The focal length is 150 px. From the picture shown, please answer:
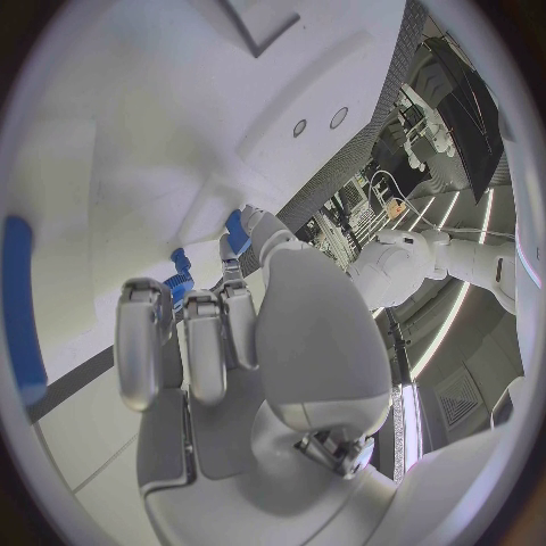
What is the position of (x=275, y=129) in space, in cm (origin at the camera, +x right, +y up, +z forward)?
(0.5, 7.6, 8.5)

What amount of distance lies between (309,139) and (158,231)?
13.7 centimetres

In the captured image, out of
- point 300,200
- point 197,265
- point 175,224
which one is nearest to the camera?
point 175,224

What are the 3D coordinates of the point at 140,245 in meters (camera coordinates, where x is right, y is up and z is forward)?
(-0.084, 0.015, 0.082)

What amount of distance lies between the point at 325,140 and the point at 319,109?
53 mm

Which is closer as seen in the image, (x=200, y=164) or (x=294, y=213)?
(x=200, y=164)

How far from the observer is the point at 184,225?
0.106 meters

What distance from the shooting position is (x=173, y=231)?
3.97 inches

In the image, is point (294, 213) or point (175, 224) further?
point (294, 213)

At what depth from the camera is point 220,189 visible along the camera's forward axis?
102 mm

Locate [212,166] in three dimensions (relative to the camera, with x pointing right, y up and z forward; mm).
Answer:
(-33, 51, 81)

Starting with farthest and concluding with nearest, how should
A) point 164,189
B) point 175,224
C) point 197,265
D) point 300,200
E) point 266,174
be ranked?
point 300,200 → point 197,265 → point 266,174 → point 175,224 → point 164,189

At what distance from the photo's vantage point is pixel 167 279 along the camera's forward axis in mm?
150

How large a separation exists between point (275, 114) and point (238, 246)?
88mm

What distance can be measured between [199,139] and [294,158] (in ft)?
0.320

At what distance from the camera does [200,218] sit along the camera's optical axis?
0.114 metres

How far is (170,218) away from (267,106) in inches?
3.24

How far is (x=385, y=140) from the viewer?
54.84 inches

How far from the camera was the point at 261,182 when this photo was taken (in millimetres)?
130

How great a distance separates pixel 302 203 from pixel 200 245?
0.257 meters

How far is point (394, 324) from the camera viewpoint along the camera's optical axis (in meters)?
0.548

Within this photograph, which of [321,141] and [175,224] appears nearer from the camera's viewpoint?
[175,224]

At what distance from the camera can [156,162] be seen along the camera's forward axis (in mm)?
53
